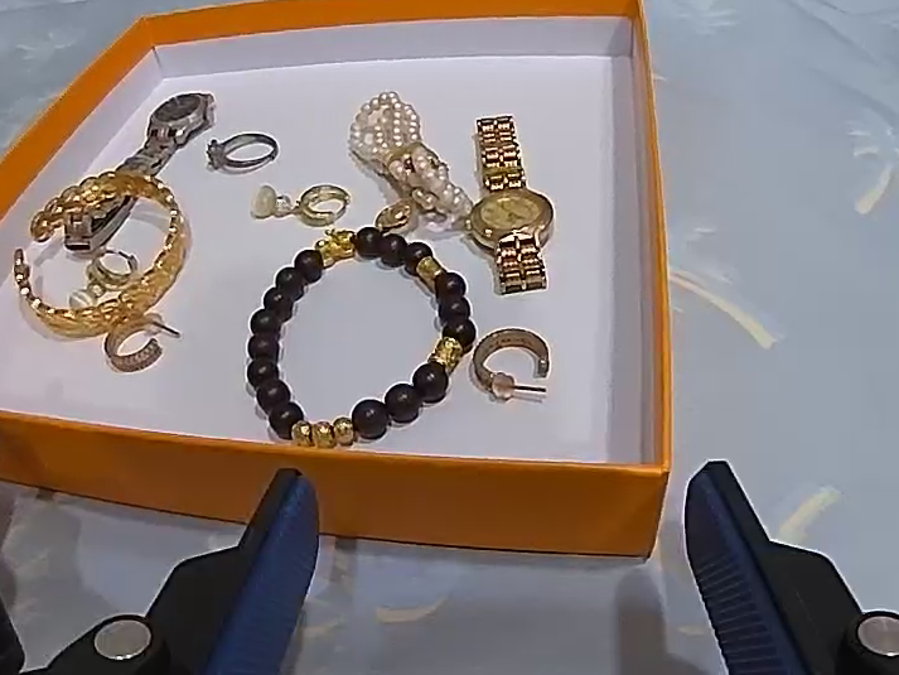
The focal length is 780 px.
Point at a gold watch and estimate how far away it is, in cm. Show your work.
Position in the image: (513, 221)
Edge pixels: (477, 202), (552, 209)
Span in the image = sqrt((552 - 477)^2 + (209 - 202)^2) = 75 px
Actual span: about 2.1 cm
Depth = focal length * actual span / span in the image = 780 * 2.1 / 75 = 21.8 cm
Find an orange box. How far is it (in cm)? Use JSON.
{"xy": [570, 471], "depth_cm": 12.5}
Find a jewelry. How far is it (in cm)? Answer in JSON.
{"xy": [402, 403], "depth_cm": 17.0}
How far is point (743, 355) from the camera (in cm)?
17.8
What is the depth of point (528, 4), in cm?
27.8
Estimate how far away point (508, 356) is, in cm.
18.4
